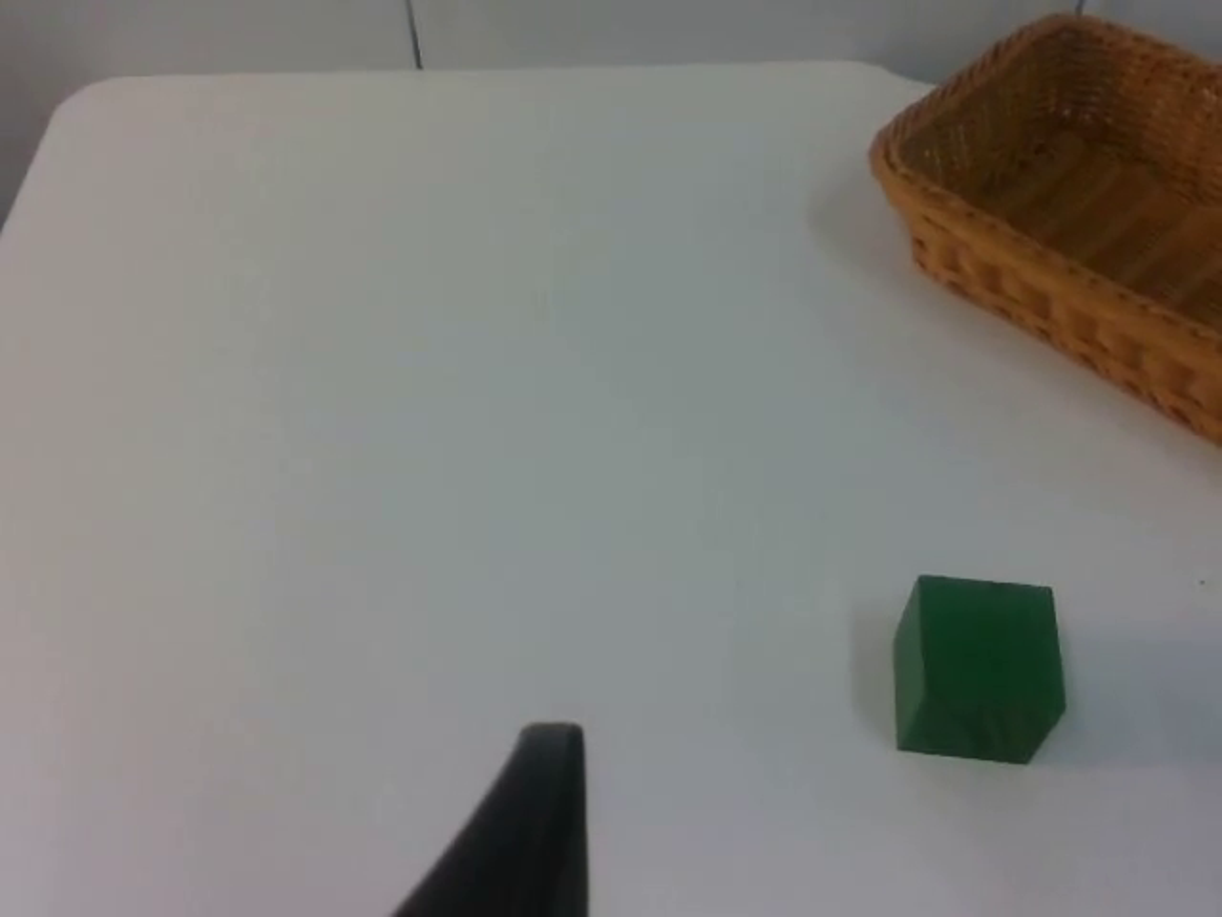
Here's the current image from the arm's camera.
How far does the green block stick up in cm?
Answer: 4.8 cm
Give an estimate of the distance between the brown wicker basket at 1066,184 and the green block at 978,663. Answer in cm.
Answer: 33.3 cm
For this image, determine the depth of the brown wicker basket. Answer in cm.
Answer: 63.3 cm
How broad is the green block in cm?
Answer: 6.3 cm
